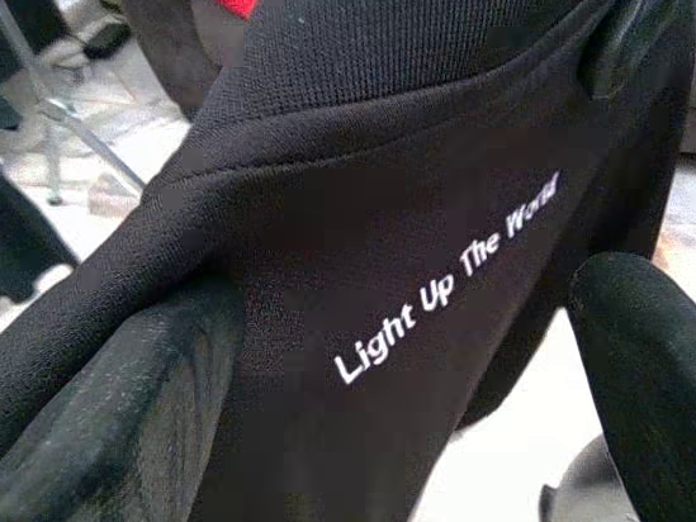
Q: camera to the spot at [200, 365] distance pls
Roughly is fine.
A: 8 centimeters
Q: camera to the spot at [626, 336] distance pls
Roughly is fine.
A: 8 centimeters
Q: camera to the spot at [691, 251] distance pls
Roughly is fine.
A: 104 centimeters
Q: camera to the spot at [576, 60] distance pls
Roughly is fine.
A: 14 centimeters
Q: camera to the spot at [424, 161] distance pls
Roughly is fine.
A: 11 centimeters
